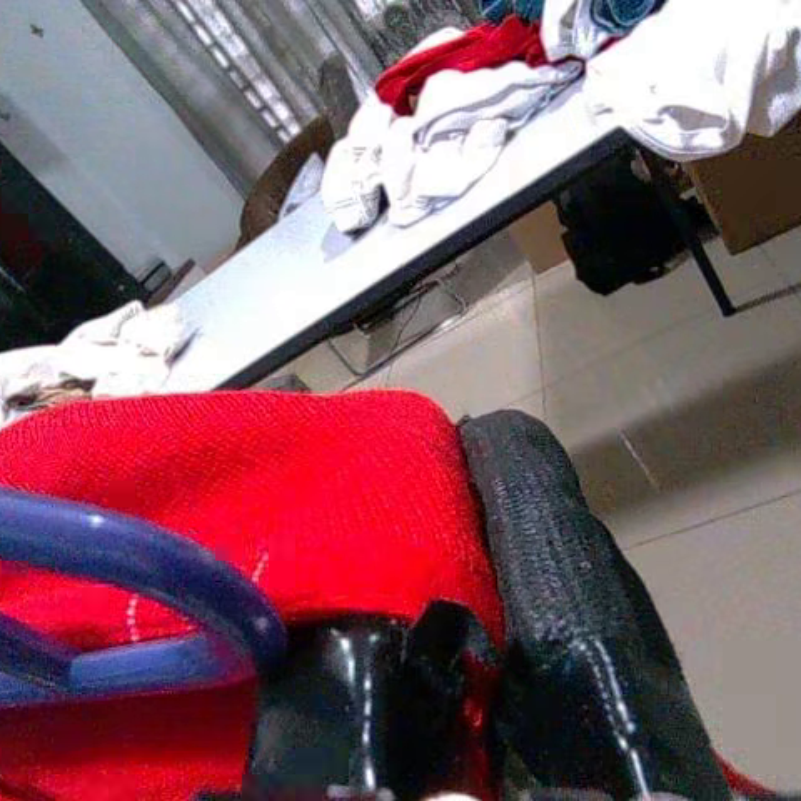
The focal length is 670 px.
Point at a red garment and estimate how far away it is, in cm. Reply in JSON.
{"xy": [489, 45], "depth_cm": 69.4}
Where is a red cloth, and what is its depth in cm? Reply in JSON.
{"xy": [337, 499], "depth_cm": 6.7}
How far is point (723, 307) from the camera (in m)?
1.335
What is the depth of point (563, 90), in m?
0.692
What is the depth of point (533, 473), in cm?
6.9
